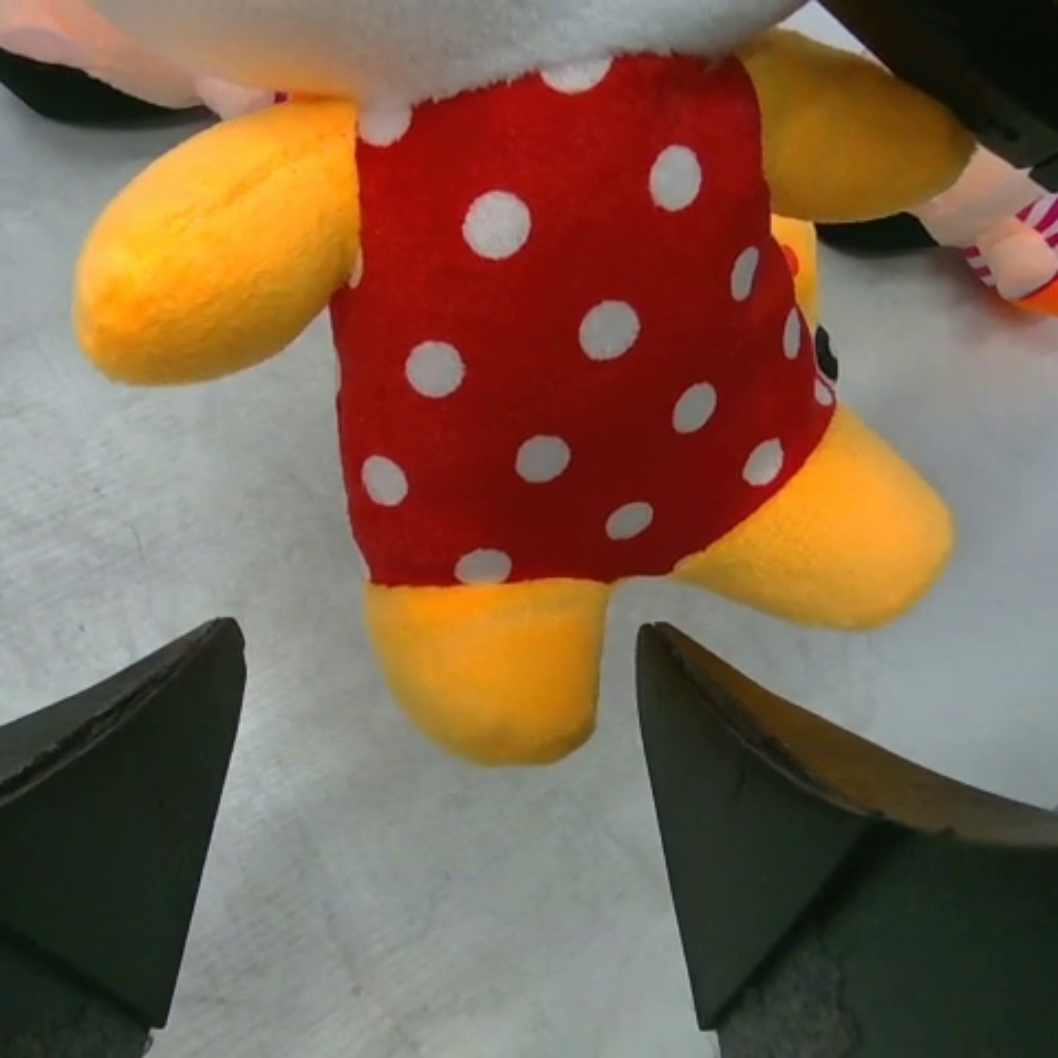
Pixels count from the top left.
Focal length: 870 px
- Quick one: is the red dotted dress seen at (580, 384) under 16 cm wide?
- Yes.
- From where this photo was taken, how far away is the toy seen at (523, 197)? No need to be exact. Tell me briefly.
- It's roughly 10 cm from the lens.
